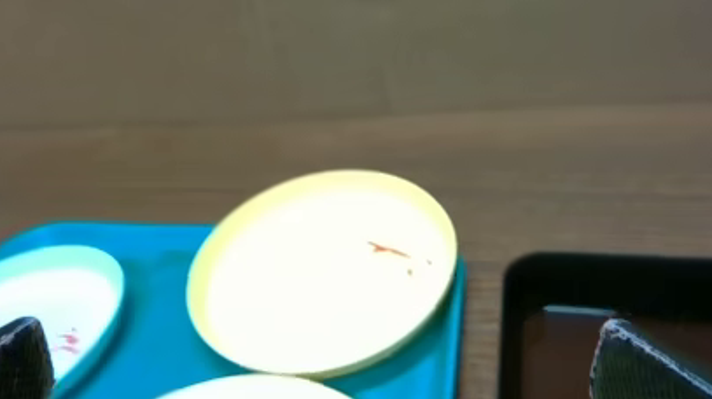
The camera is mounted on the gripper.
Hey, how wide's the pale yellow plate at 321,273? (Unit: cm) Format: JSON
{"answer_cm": 18.1}
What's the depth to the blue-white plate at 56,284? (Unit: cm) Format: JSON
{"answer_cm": 45.5}
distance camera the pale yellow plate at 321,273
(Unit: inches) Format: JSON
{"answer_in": 15.6}
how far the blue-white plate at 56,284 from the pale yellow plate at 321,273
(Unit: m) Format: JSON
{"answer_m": 0.221}
